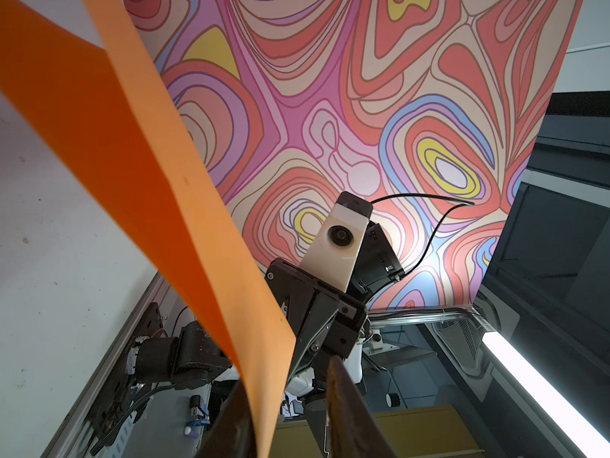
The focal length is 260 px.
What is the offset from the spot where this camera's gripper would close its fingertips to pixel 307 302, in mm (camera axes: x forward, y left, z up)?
(120, -6, -9)

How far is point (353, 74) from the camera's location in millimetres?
564

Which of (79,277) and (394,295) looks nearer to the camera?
(79,277)

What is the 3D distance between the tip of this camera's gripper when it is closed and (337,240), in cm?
12.9

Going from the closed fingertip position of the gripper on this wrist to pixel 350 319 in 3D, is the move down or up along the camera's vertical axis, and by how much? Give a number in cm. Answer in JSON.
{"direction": "down", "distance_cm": 3.1}

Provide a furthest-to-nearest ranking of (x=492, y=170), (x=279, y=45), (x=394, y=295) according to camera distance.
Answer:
(x=394, y=295)
(x=492, y=170)
(x=279, y=45)

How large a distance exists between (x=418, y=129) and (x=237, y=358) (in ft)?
2.23

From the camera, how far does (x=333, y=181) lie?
651 mm

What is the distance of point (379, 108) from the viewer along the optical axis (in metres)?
0.60

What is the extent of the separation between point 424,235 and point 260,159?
50.7cm

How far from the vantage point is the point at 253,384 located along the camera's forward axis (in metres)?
0.08

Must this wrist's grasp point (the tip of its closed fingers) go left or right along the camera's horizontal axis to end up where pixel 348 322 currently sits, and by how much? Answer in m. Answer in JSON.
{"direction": "right", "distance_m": 0.045}

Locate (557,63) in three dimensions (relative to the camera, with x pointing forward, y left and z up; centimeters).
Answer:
(61.9, -58.3, 35.9)

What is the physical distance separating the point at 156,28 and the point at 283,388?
2.082 feet

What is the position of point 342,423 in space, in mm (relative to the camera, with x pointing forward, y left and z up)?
(70, -10, -49)

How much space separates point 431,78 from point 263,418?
701 mm

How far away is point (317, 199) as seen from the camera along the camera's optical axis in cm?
66.4

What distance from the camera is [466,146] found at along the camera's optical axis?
2.191 ft

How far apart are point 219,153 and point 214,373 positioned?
1.400 feet

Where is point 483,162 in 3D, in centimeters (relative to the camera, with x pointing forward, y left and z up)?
(69.1, -46.3, 16.3)

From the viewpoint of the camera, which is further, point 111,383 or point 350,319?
point 111,383

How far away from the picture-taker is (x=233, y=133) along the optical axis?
57.3cm

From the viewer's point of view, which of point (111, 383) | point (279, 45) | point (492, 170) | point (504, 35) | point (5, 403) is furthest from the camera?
point (492, 170)

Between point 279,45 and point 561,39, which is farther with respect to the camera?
point 561,39

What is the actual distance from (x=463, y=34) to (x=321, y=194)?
17.45 inches

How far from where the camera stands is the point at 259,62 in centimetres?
52.8

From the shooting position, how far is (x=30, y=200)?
23.1 cm
